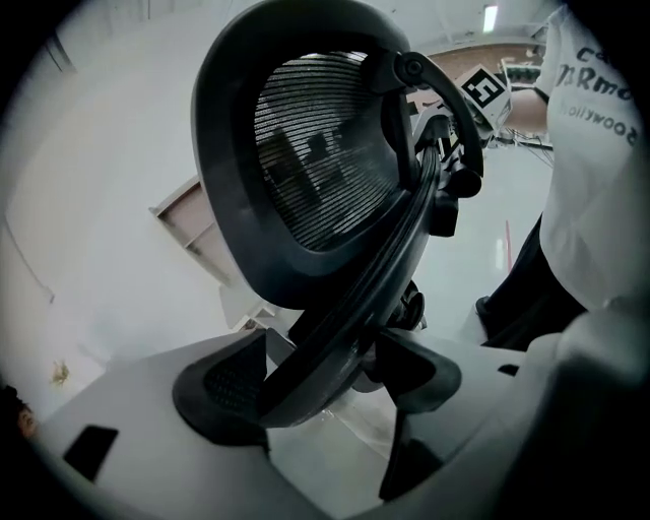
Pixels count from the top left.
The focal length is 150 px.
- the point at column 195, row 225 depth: 725 millimeters.
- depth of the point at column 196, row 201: 694 millimeters.
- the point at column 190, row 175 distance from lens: 619 millimeters.
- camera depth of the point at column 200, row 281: 734 millimeters.
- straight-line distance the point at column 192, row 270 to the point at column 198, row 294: 150 millimeters.
